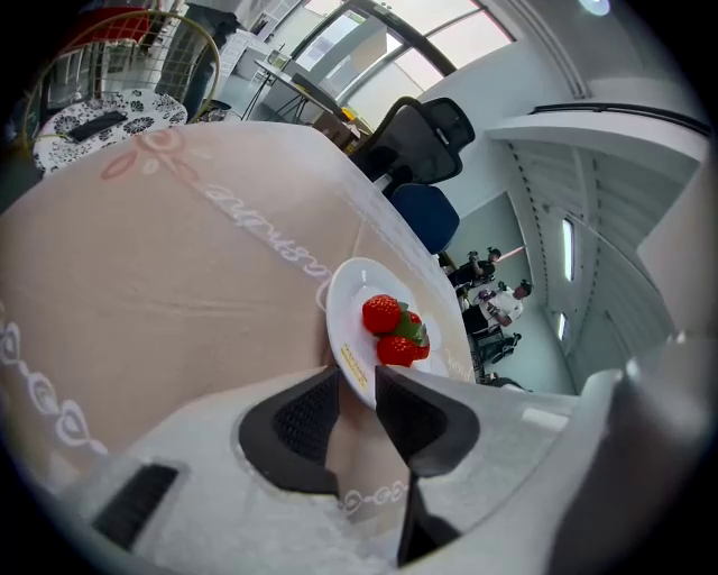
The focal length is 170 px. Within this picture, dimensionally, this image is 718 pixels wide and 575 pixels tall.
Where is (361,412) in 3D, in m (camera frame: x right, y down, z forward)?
(0.002, 0.094, 0.105)

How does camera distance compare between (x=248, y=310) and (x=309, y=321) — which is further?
(x=309, y=321)

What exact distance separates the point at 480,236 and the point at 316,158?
14.138 ft

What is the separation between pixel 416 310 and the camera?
0.244 m

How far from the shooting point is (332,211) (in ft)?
0.651

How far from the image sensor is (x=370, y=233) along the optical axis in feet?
0.811

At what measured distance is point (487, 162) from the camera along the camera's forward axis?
7.505 feet

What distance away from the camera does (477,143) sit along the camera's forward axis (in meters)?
2.116

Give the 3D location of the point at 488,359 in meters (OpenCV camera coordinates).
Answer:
(3.437, 2.042, 3.620)

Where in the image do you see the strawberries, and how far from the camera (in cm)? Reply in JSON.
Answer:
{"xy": [390, 323], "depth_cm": 12.9}

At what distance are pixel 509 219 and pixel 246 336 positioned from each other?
4.670 m

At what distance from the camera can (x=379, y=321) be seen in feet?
0.423

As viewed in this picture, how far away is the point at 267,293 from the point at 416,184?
1.070 meters

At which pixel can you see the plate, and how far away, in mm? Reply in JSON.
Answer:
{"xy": [351, 301], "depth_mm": 147}

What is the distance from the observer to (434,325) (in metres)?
0.273

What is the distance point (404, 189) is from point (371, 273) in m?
0.942

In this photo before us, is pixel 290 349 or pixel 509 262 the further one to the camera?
pixel 509 262

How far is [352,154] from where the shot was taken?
0.858 metres

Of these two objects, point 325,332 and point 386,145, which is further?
point 386,145
